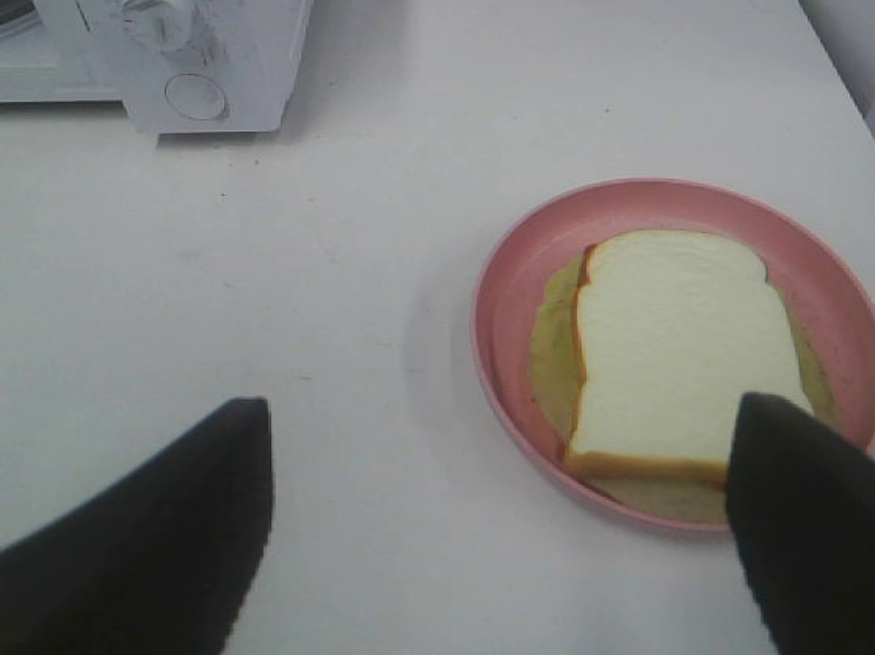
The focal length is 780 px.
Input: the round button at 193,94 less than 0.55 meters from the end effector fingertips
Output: Yes
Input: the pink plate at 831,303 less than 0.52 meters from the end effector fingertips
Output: Yes
